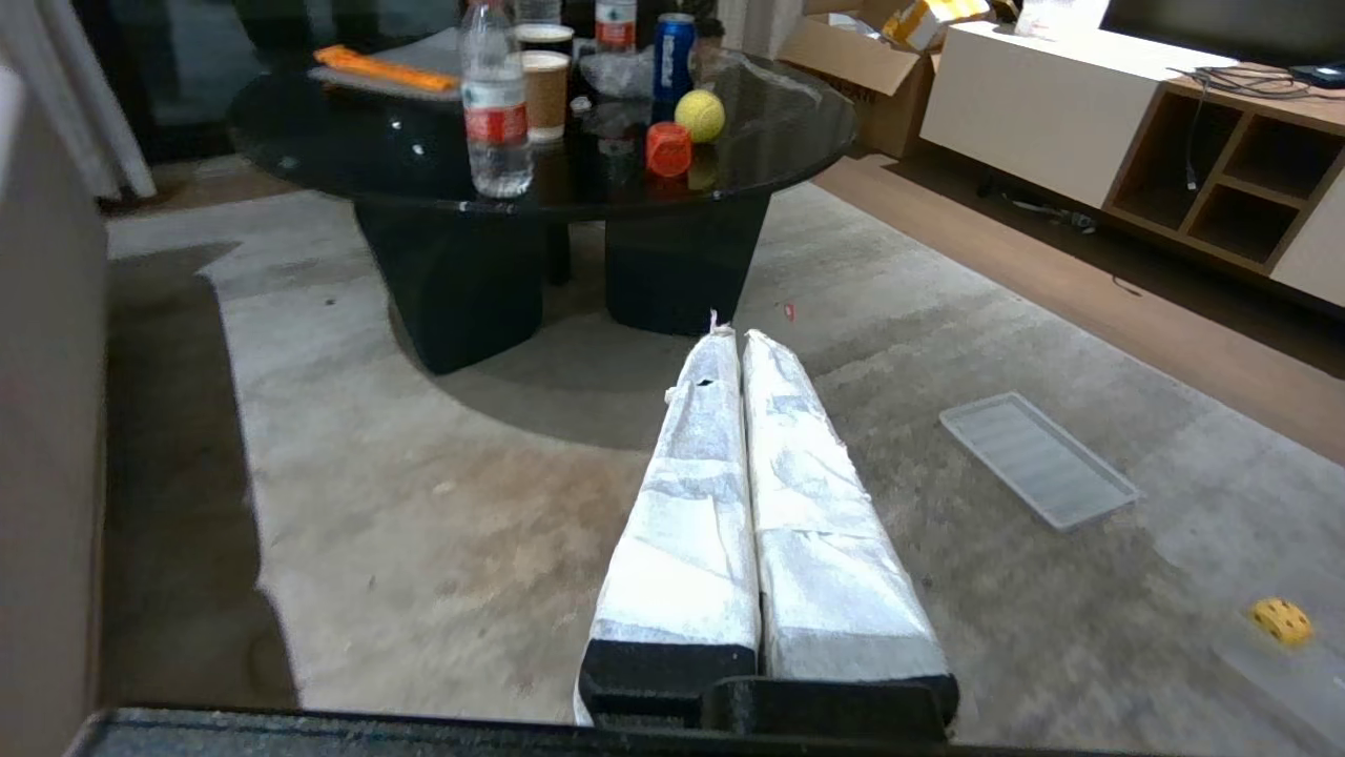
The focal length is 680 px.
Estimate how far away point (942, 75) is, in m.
1.911
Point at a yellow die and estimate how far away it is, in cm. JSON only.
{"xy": [1277, 613], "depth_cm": 83.2}
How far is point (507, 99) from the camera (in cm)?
69.9
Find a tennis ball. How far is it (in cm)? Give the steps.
Position in the image: (698, 114)
Endpoints: (684, 95), (718, 134)
Apparent size = √((718 − 684)² + (134 − 95)²) = 52 px
True size ≈ 6.7 cm
Depth = focal length × true size ÷ apparent size = 680 × 6.7 ÷ 52 = 87.6 cm
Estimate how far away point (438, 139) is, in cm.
90.5
